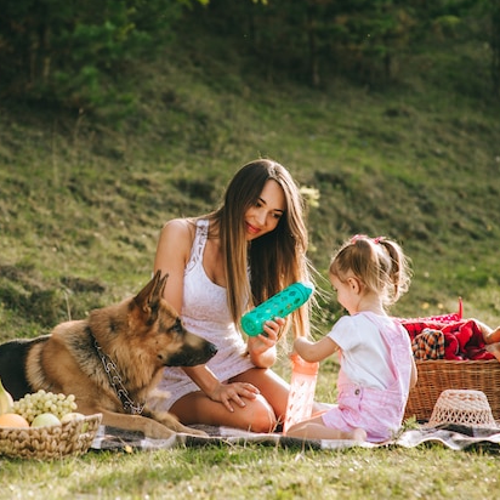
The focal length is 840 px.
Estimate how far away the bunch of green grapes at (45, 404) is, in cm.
445.7
